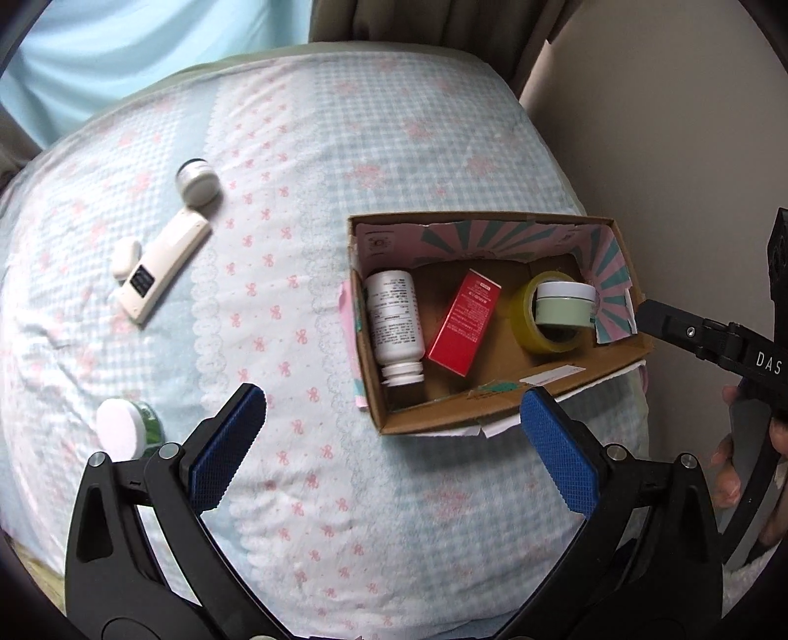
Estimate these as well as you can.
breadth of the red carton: 4 centimeters
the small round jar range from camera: 29 centimeters
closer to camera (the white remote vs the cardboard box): the cardboard box
